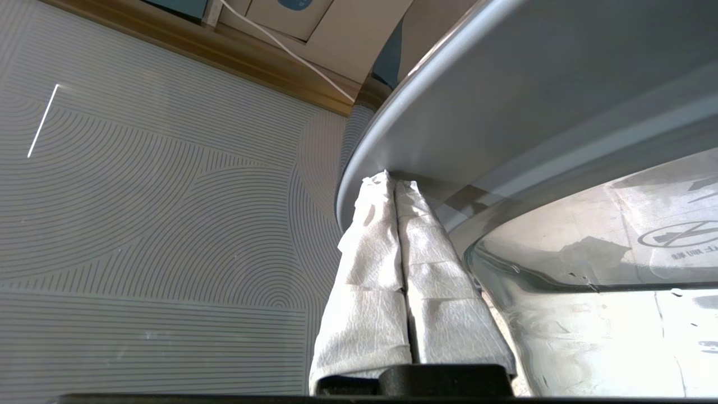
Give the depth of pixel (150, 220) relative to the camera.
819 mm
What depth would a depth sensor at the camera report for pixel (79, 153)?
797 mm
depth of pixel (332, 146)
1128 mm
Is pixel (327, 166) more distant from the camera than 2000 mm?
no
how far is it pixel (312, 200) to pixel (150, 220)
407 mm
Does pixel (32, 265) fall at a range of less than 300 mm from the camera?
no
